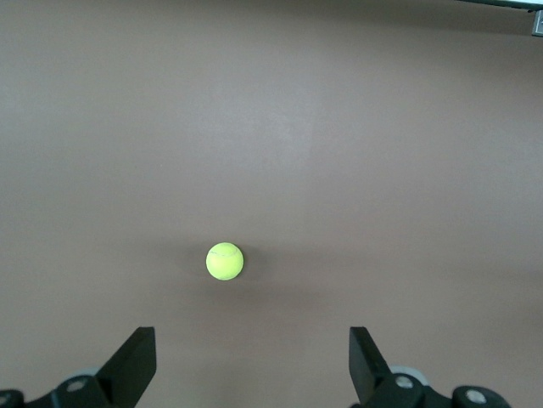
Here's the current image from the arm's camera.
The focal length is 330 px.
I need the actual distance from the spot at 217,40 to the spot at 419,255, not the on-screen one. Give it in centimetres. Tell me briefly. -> roughly 52.6cm
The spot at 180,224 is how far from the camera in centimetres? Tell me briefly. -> It's about 59.7cm away.
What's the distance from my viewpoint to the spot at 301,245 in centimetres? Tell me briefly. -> Depth: 60.6cm.
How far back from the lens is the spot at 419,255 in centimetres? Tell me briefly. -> The depth is 61.1cm.
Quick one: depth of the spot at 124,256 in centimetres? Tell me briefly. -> The depth is 60.1cm.
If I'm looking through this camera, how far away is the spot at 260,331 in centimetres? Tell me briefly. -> It's 62.6cm away.
